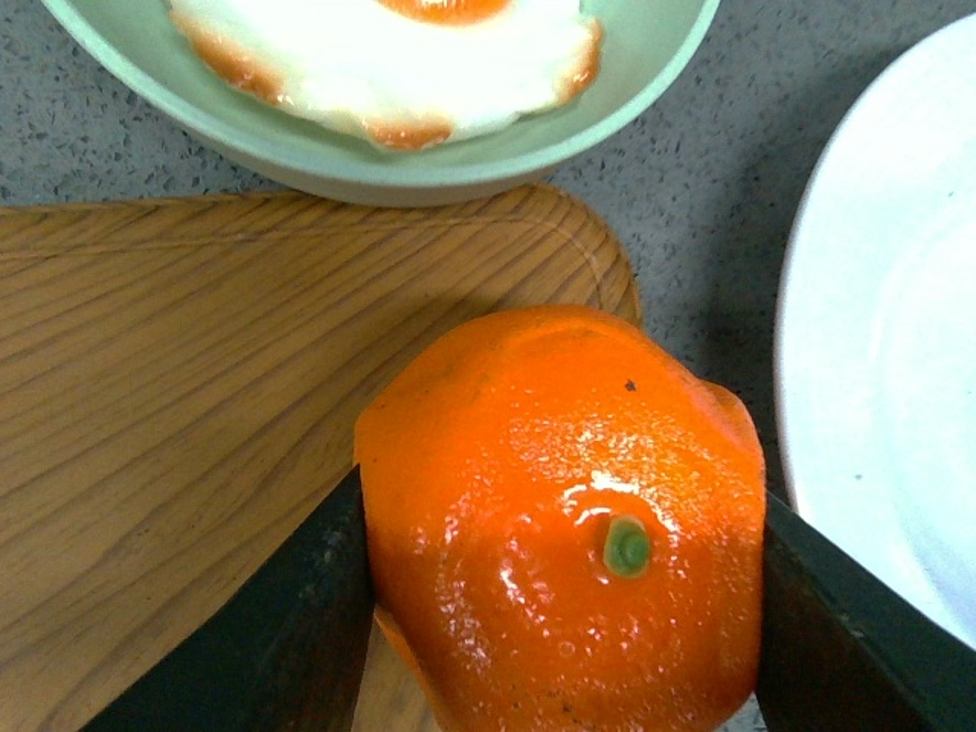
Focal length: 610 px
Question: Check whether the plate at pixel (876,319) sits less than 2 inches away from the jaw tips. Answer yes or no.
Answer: no

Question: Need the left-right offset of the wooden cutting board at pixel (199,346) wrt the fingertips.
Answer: 2.8 inches left

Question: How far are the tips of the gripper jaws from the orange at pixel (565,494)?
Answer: ~1.0 inches

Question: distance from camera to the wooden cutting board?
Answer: ~5.1 inches

